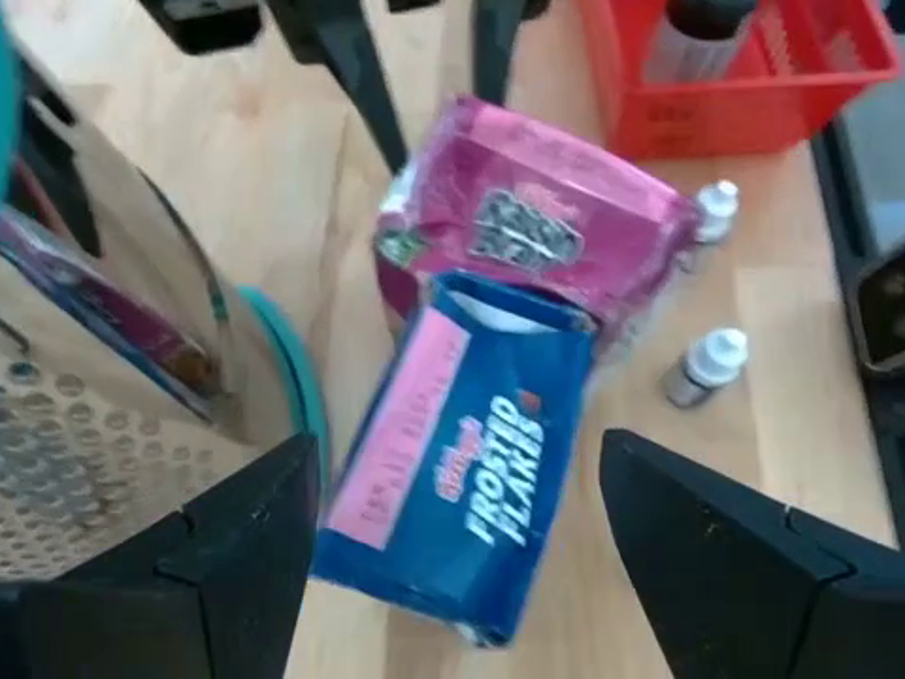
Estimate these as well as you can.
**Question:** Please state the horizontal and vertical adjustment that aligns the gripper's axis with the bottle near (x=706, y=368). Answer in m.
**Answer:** right by 0.099 m / down by 0.027 m

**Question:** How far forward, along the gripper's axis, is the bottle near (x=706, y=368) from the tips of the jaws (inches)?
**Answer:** 4.2 in

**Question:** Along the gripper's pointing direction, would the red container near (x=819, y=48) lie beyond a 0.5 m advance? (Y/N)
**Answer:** N

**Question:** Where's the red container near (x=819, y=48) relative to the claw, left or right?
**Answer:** right

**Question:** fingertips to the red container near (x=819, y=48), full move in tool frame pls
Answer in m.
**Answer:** right by 0.181 m / up by 0.089 m / forward by 0.210 m

